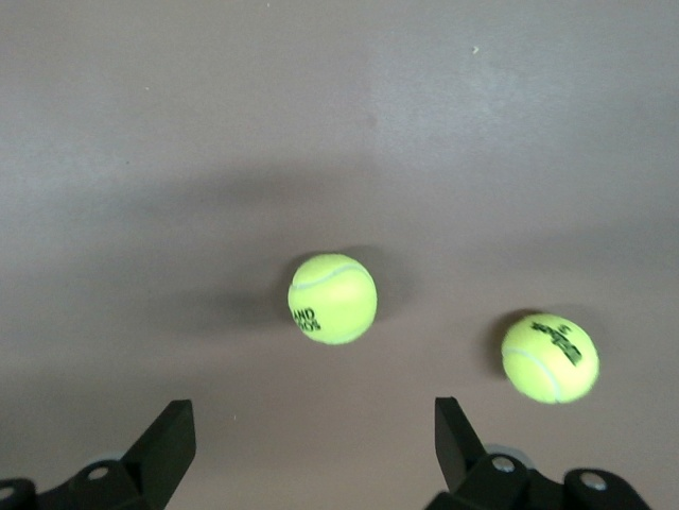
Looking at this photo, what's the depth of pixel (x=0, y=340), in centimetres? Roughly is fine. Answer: Somewhere near 37 centimetres.
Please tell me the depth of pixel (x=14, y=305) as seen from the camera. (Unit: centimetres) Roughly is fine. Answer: Around 36 centimetres.
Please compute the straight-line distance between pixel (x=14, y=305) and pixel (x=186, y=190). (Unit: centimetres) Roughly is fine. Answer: It comes to 19 centimetres.
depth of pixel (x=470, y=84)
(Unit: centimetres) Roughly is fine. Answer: The depth is 30 centimetres.
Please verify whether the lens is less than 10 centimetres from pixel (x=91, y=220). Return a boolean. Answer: False
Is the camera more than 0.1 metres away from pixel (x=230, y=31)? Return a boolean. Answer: True
